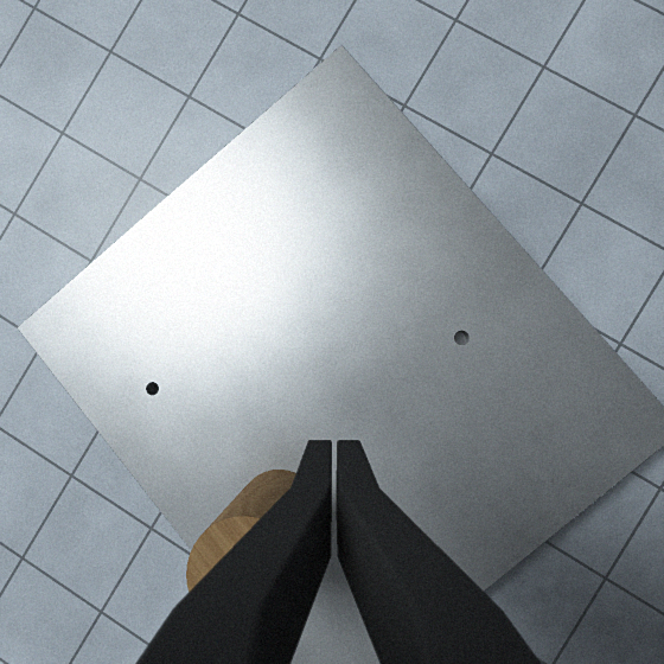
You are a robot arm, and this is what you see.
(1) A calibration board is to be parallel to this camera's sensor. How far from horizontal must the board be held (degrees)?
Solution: 5
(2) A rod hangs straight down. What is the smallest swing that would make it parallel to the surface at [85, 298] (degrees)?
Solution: 90
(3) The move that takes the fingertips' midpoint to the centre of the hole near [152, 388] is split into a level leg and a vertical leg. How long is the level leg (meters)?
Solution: 0.08
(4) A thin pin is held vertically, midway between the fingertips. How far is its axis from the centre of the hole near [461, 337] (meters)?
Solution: 0.05
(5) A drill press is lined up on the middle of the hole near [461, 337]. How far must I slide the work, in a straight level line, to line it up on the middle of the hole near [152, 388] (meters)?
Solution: 0.12
